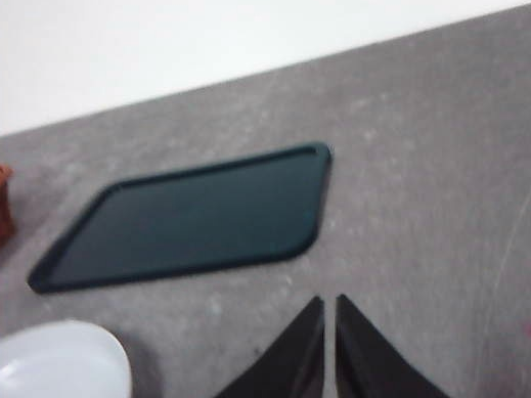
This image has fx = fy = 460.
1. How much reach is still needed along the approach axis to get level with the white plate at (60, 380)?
about 0.134 m
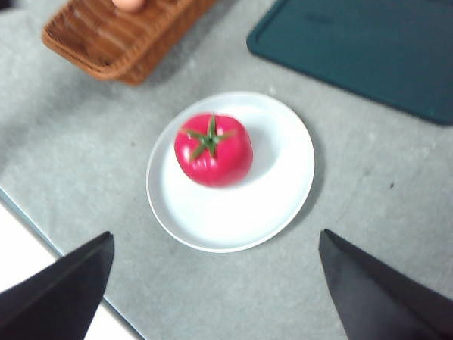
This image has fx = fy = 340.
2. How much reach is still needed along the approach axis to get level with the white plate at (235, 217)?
about 0.202 m
